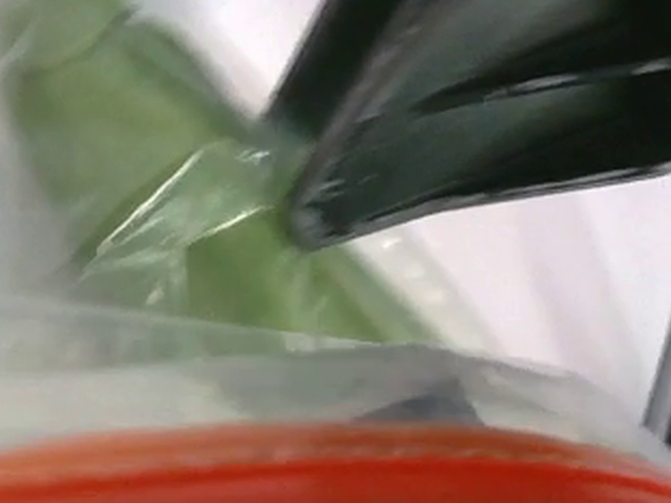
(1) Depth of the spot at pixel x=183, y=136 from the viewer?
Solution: Looks like 8 inches.
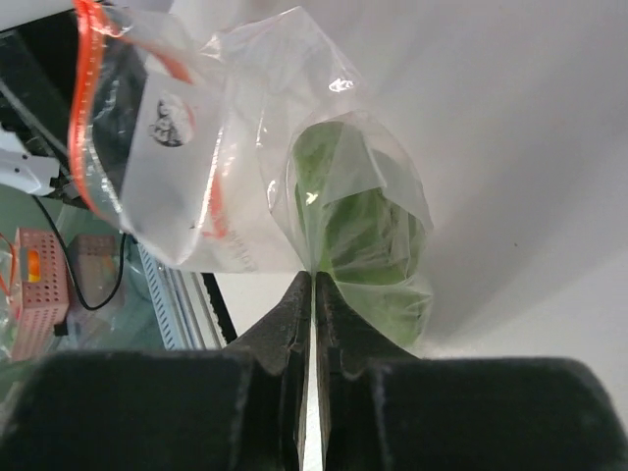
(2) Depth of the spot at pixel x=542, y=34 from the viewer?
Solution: Looks like 10 inches.
